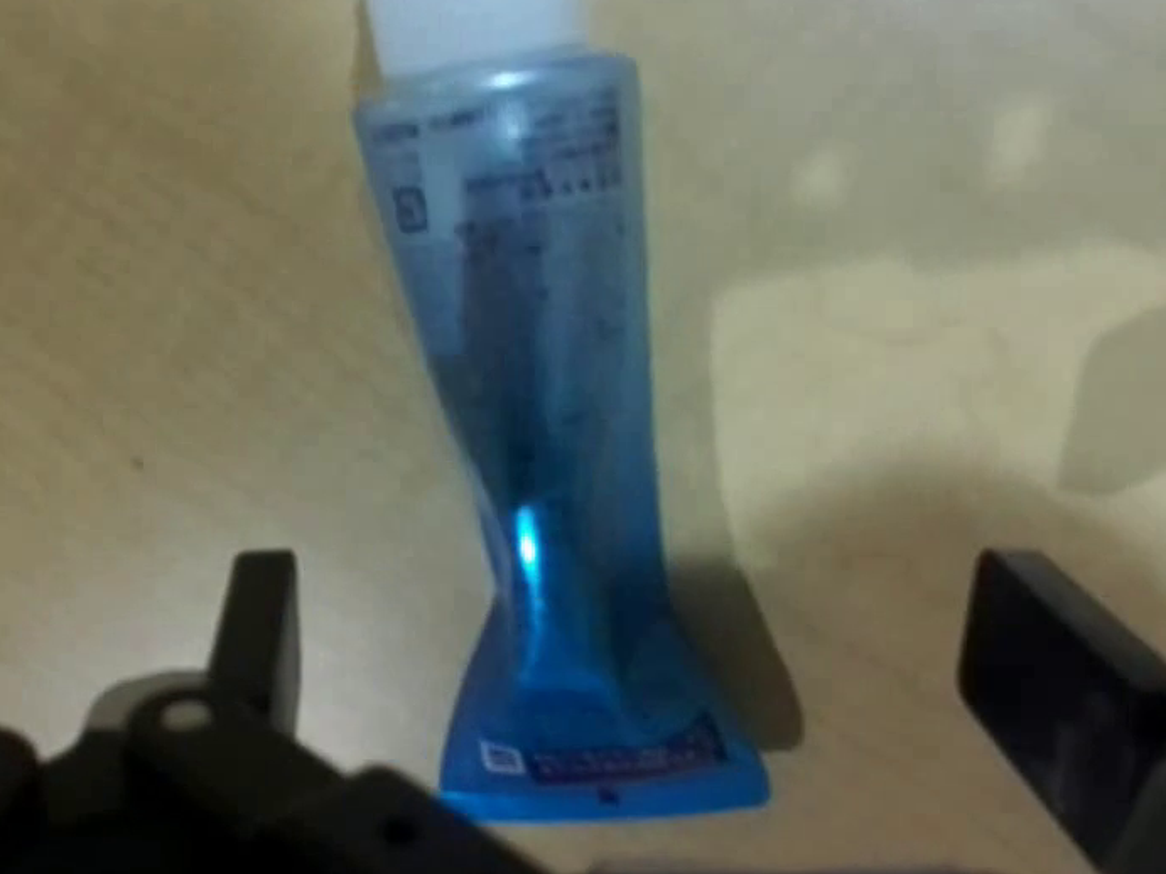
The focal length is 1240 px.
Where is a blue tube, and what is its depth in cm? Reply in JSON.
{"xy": [591, 734], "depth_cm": 19.6}
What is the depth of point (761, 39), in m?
0.187
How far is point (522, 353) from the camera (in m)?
0.175
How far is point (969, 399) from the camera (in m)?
0.191
